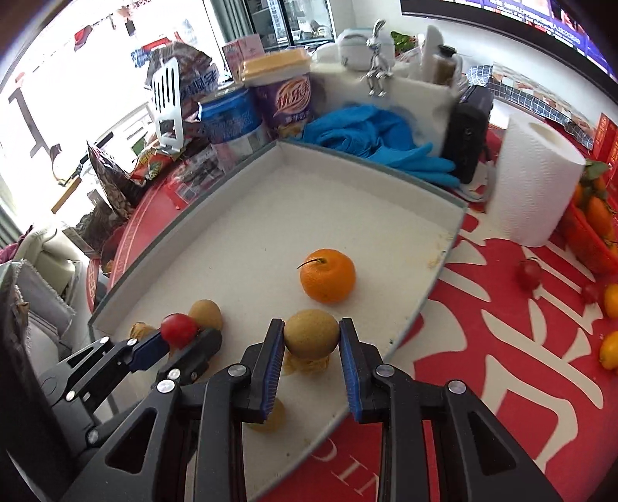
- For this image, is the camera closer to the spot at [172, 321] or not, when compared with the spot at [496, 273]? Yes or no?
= yes
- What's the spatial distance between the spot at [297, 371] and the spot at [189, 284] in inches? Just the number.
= 4.8
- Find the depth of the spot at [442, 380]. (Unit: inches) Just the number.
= 4.7
